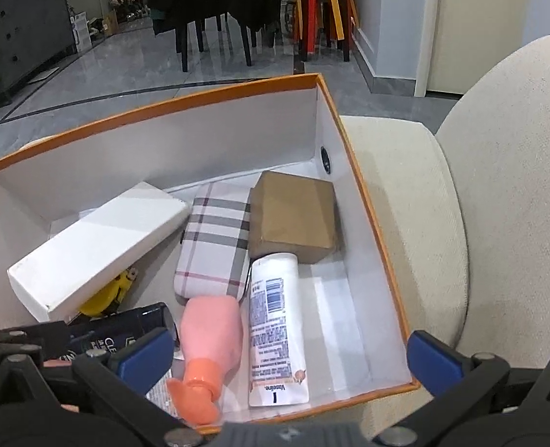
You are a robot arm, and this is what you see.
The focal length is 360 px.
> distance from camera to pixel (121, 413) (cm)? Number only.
6.0
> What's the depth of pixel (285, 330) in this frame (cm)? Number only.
24.0
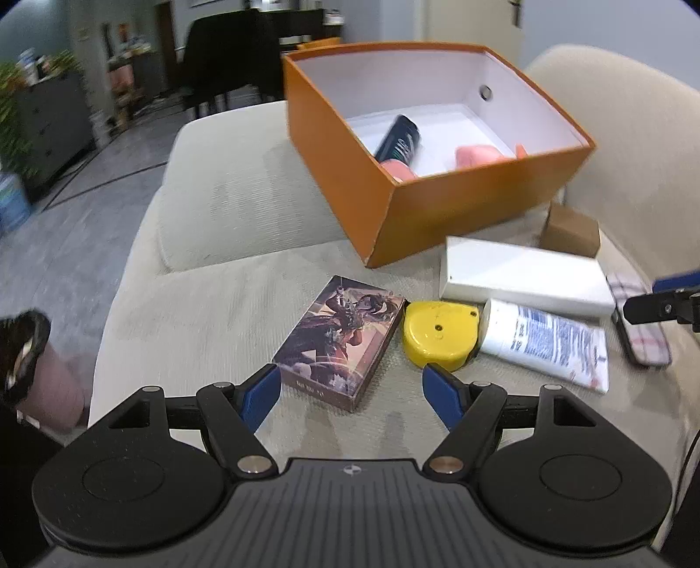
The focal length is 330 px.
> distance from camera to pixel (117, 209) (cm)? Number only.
117.4
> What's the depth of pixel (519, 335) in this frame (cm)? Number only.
20.2
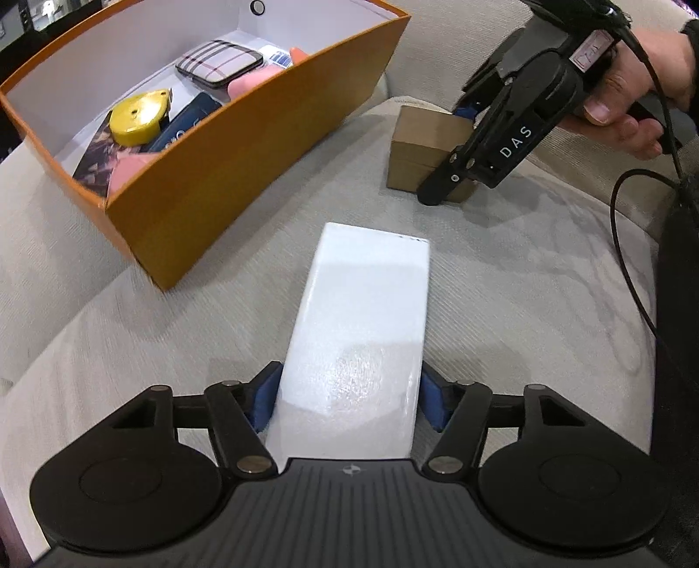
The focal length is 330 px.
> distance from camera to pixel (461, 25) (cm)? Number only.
26.8
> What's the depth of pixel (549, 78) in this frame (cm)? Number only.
11.9
